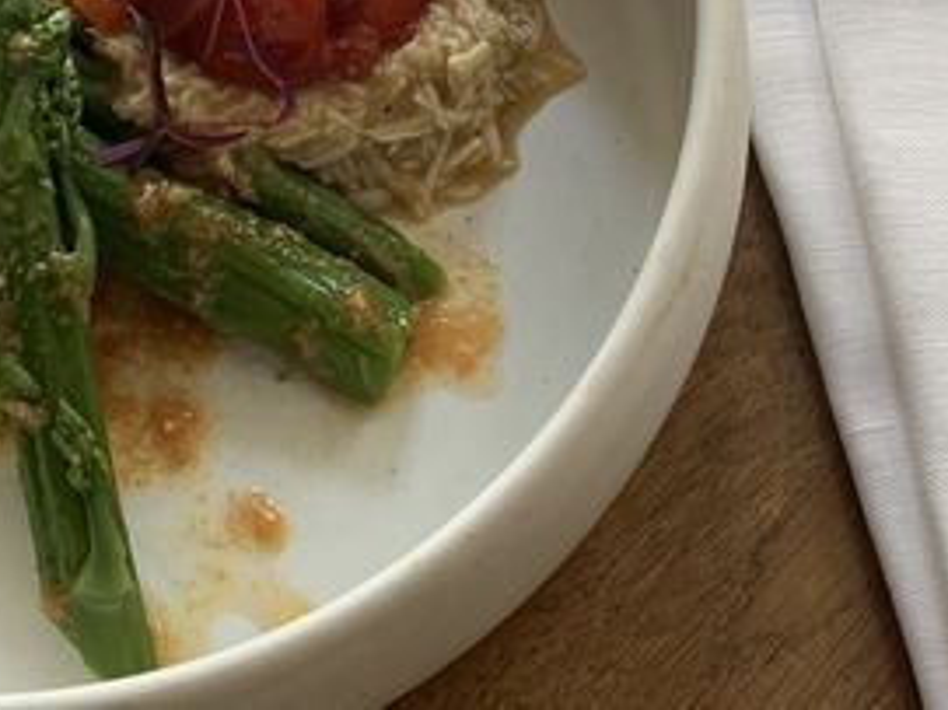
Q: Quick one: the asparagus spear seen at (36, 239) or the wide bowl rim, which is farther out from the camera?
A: asparagus spear
